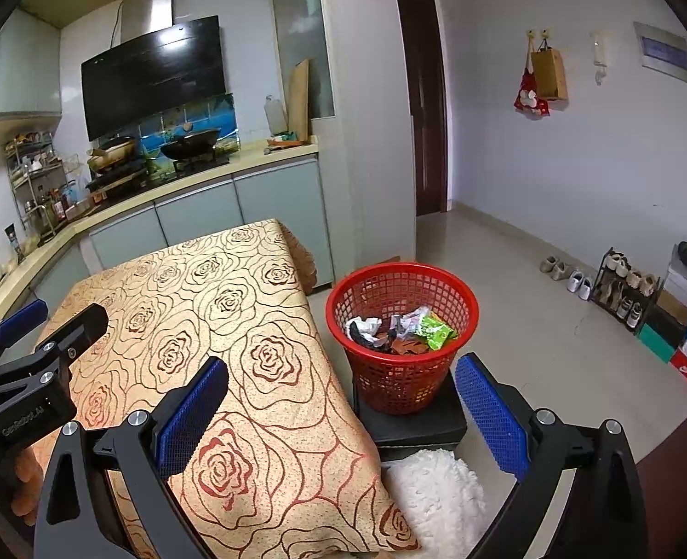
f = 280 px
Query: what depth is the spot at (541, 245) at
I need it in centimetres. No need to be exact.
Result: About 163 centimetres.
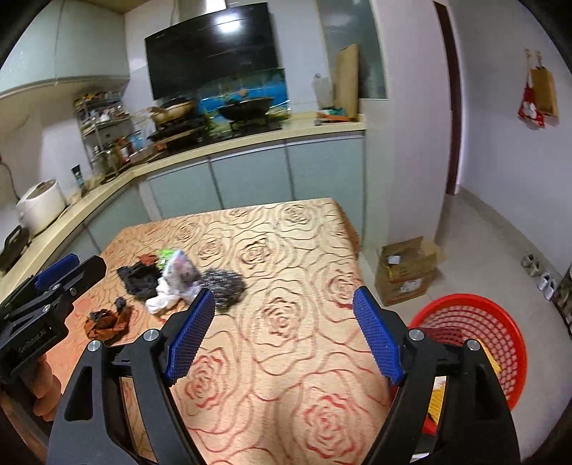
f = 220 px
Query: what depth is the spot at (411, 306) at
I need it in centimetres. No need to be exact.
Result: About 92 centimetres.
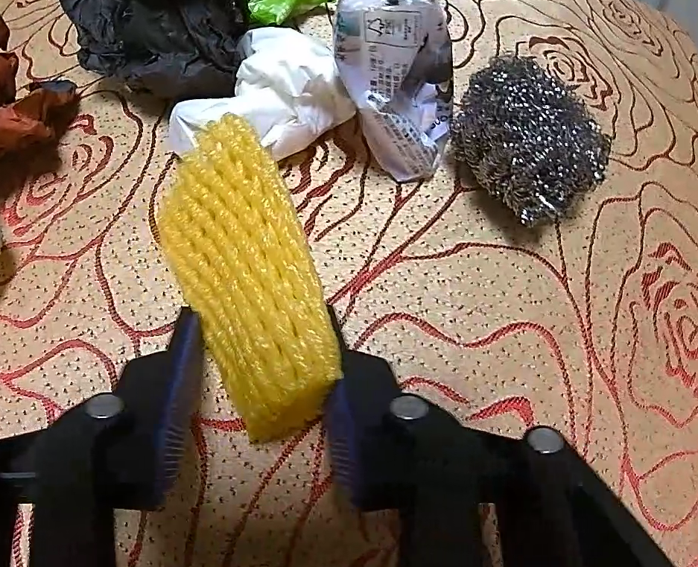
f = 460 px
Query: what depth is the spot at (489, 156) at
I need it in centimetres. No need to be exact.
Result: About 14 centimetres.
